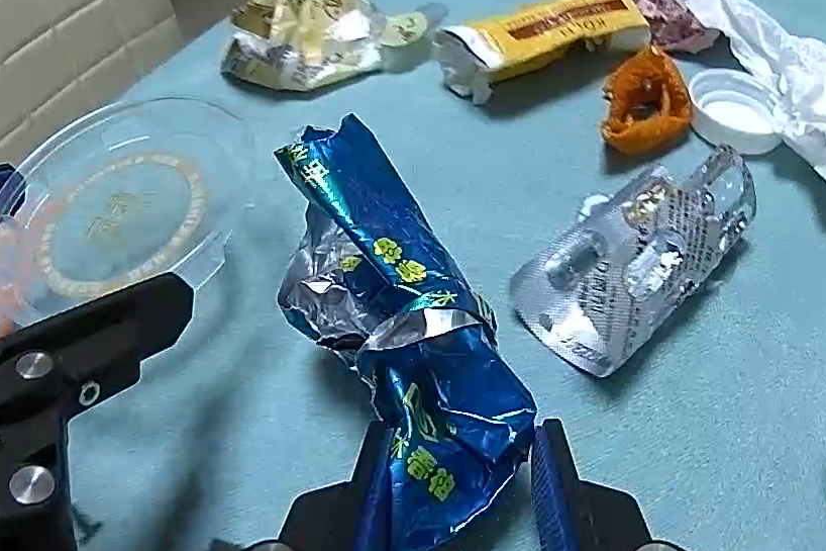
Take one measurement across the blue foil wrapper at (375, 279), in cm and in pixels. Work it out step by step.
Physical size: about 8.6 cm
Opposite edges: (310, 127), (476, 515)
Size in the image = sqrt((476 - 310)^2 + (515 - 127)^2) = 422 px
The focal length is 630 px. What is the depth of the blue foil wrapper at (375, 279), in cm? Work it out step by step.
Distance from the camera = focal length * physical size / size in the image = 630 * 8.6 / 422 = 12.8 cm
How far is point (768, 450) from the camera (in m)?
0.14
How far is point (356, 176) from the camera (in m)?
0.13
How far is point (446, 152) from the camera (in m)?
0.21
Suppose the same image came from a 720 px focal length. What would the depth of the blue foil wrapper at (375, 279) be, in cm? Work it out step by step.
Distance from the camera = focal length * physical size / size in the image = 720 * 8.6 / 422 = 14.7 cm
